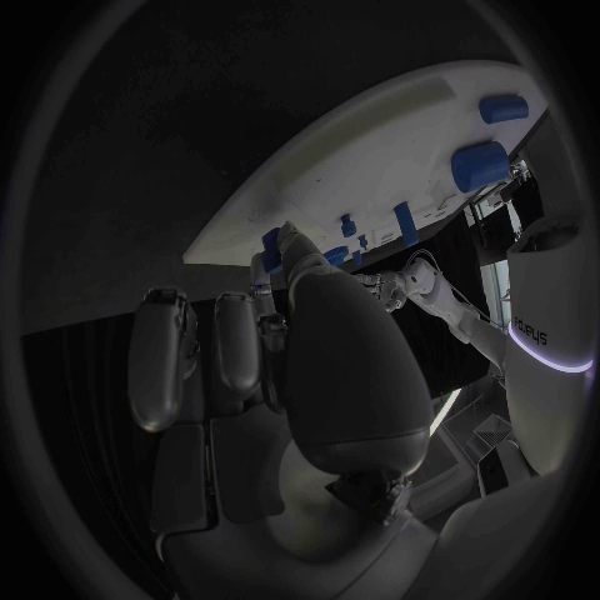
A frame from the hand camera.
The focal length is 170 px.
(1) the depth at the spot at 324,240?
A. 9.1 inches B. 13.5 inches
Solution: A.
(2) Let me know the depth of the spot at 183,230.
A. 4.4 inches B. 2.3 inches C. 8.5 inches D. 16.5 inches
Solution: A.
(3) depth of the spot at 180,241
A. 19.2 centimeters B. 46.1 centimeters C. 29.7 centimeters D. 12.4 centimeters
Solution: D.
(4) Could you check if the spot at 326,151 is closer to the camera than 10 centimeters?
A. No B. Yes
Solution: B.
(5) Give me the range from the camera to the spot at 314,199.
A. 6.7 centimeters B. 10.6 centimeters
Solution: B.
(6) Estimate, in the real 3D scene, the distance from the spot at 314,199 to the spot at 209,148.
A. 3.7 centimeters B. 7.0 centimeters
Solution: B.
